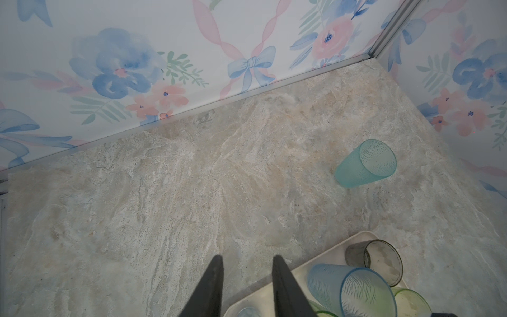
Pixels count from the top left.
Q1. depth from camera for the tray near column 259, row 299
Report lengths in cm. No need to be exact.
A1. around 36 cm

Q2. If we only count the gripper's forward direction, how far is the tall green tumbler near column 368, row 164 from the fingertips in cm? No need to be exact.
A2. around 26 cm

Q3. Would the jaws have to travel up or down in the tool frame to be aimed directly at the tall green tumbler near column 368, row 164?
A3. down

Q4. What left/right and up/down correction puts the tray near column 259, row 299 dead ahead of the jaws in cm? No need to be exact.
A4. right 2 cm and down 31 cm

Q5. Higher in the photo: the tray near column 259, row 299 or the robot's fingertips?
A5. the robot's fingertips

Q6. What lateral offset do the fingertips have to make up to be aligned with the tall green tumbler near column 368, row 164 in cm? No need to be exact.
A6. right 24 cm

